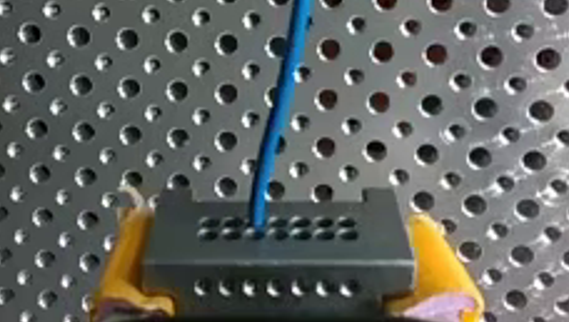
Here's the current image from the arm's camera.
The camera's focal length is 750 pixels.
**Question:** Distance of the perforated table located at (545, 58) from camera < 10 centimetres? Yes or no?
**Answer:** no

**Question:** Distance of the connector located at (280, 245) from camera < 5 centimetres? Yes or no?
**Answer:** no

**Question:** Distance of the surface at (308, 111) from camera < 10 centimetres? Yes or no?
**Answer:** no

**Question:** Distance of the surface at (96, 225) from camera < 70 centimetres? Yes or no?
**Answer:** yes

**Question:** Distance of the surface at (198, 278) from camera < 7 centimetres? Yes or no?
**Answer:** no

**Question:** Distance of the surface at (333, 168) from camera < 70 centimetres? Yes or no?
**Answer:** yes

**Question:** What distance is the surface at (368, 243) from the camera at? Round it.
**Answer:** approx. 11 centimetres

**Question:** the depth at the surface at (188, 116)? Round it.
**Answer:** approx. 30 centimetres

